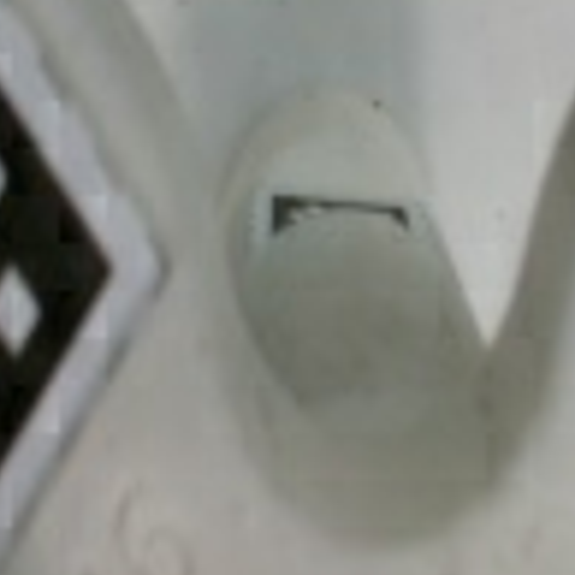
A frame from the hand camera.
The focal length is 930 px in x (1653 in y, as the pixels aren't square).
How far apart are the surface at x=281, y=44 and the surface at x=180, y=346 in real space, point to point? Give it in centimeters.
roughly 11.0 cm
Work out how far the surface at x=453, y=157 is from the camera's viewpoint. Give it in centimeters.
17.2 cm or so.
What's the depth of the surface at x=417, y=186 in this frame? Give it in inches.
Close to 6.2 in.
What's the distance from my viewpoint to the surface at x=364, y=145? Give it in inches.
Maybe 6.0 in.
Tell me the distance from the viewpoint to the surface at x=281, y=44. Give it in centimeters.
I'd say 16.7 cm.
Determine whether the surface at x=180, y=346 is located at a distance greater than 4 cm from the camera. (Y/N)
Y
